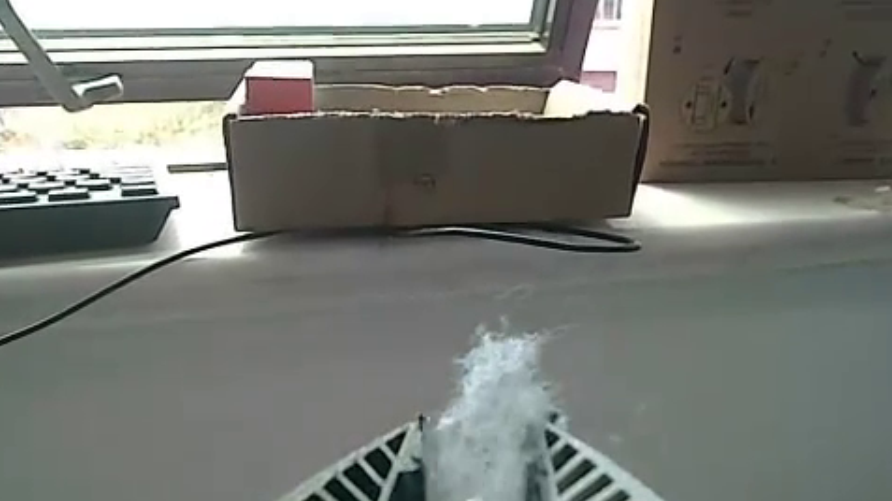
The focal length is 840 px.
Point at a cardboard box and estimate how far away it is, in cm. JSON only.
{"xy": [388, 157], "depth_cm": 35.2}
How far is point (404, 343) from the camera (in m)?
0.40
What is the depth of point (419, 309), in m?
0.39
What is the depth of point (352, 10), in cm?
70.1
